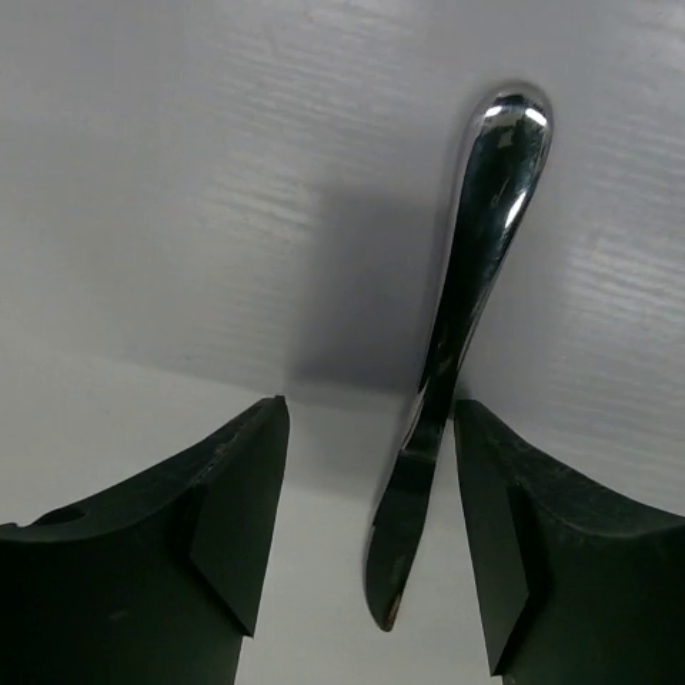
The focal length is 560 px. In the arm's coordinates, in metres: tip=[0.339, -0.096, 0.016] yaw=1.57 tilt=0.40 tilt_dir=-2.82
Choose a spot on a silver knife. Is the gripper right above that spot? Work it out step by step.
Silver knife: at (510, 129)
Going straight down, the gripper lands at: (373, 401)
Gap right in the picture: about 0.031 m
Gap up in the picture: about 0.071 m
Picture right, in the arm's axes = (cos(yaw), sin(yaw)) = (cos(1.57), sin(1.57)) = (0.001, 1.000)
Picture up, in the arm's axes = (-sin(yaw), cos(yaw)) = (-1.000, 0.001)
Move = gap right * picture right + gap up * picture up = 0.031 * (0.001, 1.000) + 0.071 * (-1.000, 0.001) = (-0.071, 0.031) m
Goal = tip + move = (0.339, -0.096) + (-0.071, 0.031) = (0.268, -0.065) m
Length of the move = sqrt((-0.071)^2 + 0.031^2) = 0.077 m
Lined up (within 0.02 m)? 0.077 >= 0.02, so no
